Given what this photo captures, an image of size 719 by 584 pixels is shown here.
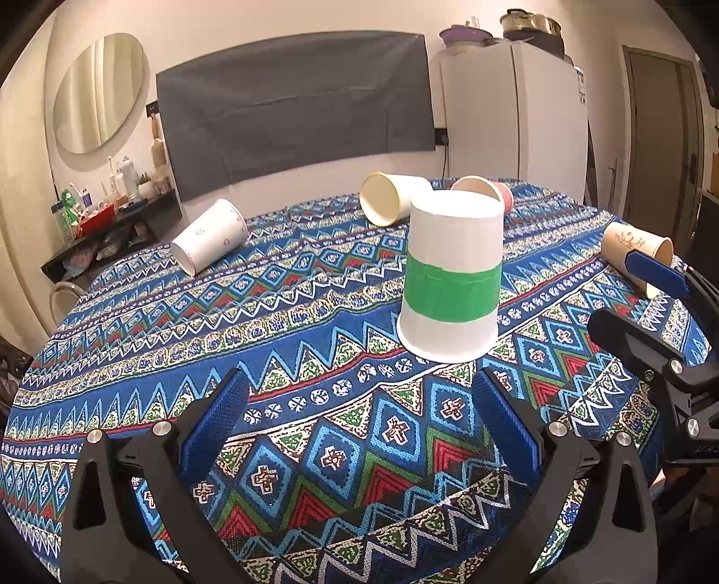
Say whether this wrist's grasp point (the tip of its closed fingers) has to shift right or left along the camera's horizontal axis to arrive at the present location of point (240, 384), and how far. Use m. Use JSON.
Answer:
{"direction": "left", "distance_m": 0.048}

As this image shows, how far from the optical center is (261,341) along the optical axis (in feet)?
0.641

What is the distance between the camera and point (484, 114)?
82.7 centimetres

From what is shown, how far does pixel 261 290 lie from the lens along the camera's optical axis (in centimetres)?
25.6

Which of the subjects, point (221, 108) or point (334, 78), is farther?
point (334, 78)

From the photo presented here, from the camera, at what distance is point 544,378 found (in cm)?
13.6

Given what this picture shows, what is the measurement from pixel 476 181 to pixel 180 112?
1106mm

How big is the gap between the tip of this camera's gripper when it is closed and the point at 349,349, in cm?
4.9

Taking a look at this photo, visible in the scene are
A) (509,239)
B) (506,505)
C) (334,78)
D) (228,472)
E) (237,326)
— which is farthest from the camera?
(334,78)

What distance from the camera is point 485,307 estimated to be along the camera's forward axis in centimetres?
14.5

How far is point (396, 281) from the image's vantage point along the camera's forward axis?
244mm

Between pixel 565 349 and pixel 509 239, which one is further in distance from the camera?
pixel 509 239

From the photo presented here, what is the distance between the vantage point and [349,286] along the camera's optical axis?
24.3cm

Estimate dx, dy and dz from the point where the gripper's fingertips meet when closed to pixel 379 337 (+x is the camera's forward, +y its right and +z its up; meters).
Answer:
(0.056, 0.015, 0.004)

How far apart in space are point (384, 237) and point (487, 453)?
267 millimetres

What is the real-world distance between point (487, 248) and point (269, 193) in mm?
1073

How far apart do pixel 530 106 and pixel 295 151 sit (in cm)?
88.8

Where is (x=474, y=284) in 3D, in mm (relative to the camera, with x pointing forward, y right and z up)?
(136, 61, 4)

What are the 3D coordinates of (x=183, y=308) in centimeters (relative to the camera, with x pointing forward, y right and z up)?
(24.6, -18.1, -1.6)

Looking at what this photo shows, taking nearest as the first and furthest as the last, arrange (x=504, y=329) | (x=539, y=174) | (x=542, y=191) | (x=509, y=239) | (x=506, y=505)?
(x=506, y=505)
(x=504, y=329)
(x=509, y=239)
(x=542, y=191)
(x=539, y=174)

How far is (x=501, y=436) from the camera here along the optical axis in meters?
0.078

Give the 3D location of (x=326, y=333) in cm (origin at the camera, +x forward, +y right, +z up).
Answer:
(19.6, -2.3, -2.9)

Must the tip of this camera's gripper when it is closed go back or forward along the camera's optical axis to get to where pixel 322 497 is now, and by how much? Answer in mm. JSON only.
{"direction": "back", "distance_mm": 31}

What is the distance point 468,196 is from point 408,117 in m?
1.136

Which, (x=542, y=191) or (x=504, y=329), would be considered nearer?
(x=504, y=329)

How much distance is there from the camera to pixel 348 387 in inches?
6.08

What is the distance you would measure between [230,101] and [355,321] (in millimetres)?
1072
